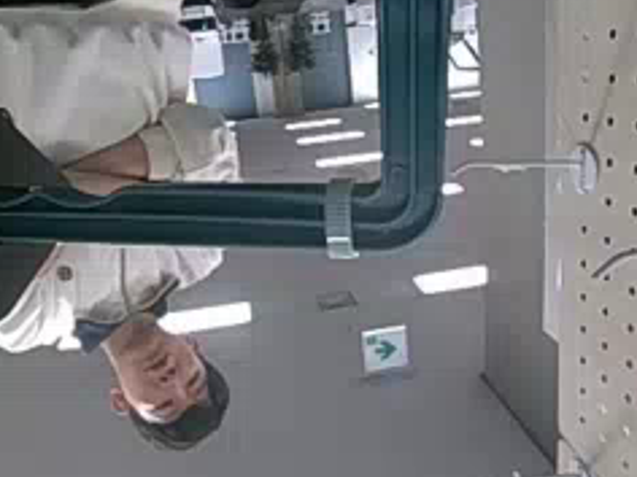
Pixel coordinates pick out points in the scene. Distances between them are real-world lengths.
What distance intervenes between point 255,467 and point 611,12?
2.571m

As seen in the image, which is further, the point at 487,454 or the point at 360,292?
the point at 360,292

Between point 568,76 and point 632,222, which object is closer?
point 632,222

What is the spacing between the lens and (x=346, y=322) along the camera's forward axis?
10.625 feet

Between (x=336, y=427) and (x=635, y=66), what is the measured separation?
2.608 metres

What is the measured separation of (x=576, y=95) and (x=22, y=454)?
2.831 m

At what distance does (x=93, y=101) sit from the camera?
32.16 inches

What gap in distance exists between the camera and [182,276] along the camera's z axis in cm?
109.0

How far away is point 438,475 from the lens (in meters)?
2.597

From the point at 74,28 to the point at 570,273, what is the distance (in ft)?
2.248

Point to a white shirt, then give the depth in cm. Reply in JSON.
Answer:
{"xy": [98, 82], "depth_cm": 80.9}

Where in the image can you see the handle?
(406, 82)

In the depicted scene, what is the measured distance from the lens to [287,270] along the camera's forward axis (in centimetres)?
347.2

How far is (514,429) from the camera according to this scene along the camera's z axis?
2739 mm

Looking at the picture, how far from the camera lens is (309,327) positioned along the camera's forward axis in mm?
3217

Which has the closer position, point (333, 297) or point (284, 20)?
point (333, 297)

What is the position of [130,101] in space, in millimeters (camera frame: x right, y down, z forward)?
(-274, -202, 845)

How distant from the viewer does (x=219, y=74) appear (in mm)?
3702

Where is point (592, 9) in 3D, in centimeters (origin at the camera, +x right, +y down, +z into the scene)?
(19.0, -16.0, 40.3)
